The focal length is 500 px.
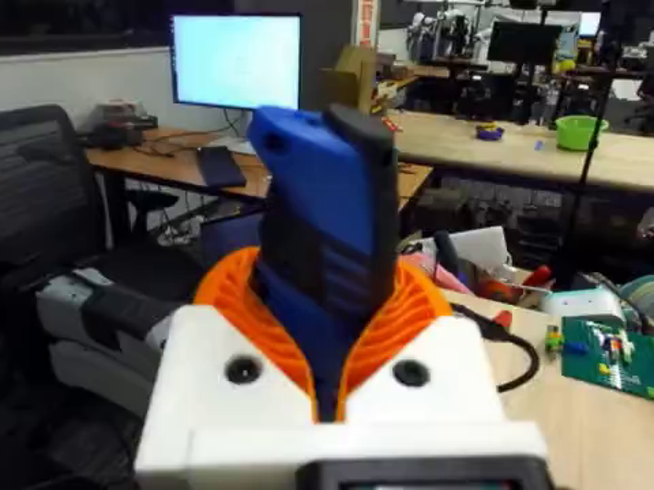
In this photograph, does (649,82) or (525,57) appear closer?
(525,57)

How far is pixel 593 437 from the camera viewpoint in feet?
1.997

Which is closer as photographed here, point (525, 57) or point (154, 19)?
point (154, 19)

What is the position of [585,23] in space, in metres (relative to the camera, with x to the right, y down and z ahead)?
(3.308, -2.850, 6.454)

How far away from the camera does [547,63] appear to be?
4.824m

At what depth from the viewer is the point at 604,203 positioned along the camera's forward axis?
100.41 inches

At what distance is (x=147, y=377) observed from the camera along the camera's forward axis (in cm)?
44.9

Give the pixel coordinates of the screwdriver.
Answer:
(326, 233)

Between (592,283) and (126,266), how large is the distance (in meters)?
1.447

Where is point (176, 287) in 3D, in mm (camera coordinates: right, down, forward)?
(-499, 142, 1636)

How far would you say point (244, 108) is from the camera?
198.9 centimetres

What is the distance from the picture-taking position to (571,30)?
559.5 cm

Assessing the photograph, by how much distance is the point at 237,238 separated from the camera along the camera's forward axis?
3.772ft

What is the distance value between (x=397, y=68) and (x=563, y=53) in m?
2.139

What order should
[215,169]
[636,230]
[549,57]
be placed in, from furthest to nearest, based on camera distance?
[549,57], [636,230], [215,169]

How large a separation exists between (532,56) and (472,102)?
2653 millimetres

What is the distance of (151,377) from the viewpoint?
442mm

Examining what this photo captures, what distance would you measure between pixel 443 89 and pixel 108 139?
3.213 m
